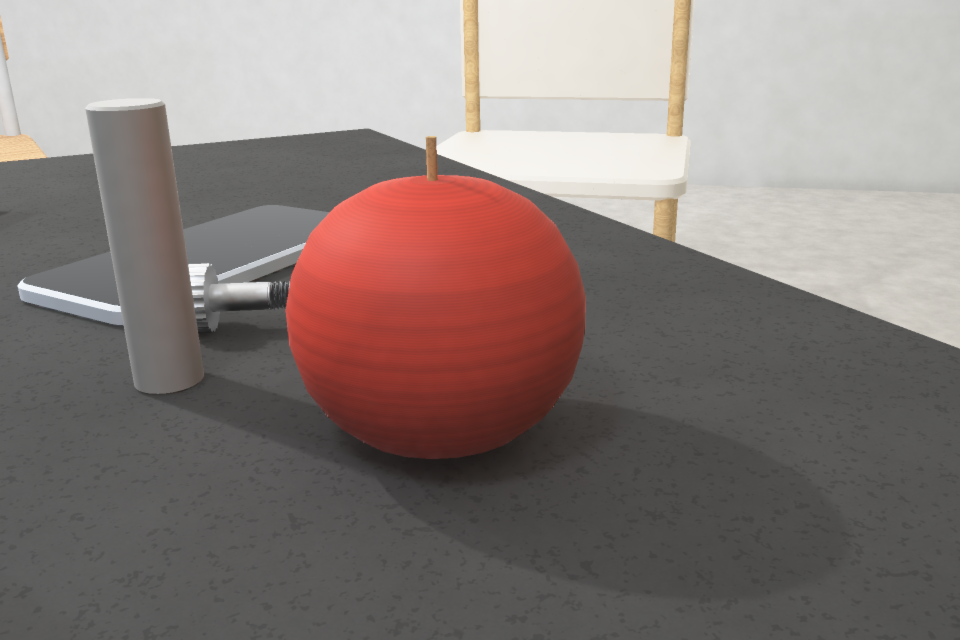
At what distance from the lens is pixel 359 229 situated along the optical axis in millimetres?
193

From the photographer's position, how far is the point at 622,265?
0.369m

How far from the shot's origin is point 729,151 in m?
3.230

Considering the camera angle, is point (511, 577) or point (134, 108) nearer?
point (511, 577)

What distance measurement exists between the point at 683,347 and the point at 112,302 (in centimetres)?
20.1

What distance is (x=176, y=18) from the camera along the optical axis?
355.3cm

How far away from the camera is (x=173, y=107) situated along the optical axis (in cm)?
369.8

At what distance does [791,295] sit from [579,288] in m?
0.154

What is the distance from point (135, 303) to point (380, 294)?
9.9 centimetres

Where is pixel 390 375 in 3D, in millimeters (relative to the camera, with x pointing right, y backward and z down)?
(-19, -187, 12)

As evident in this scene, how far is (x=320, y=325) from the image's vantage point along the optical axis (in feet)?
0.633

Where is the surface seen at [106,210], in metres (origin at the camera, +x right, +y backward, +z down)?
(-0.103, -0.240, -0.030)

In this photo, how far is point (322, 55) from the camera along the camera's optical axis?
346.4 cm

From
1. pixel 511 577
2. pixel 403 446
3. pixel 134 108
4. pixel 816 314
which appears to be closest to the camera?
pixel 511 577

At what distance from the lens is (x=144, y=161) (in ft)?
0.769

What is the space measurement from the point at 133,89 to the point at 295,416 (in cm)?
388.3

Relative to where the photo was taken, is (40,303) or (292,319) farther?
(40,303)
